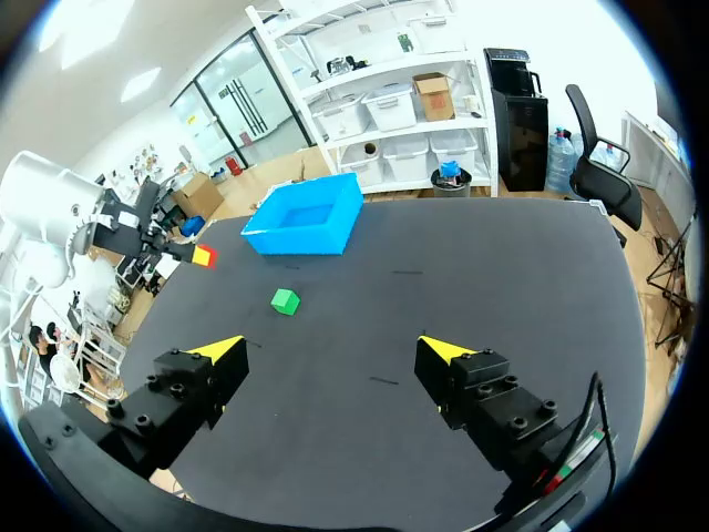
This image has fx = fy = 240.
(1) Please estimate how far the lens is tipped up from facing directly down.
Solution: Roughly 45°
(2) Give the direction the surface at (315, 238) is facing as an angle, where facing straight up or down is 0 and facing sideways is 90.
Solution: Roughly 88°
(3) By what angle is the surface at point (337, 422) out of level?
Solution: Roughly 0°
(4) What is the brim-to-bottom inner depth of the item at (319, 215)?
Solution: Roughly 69 mm
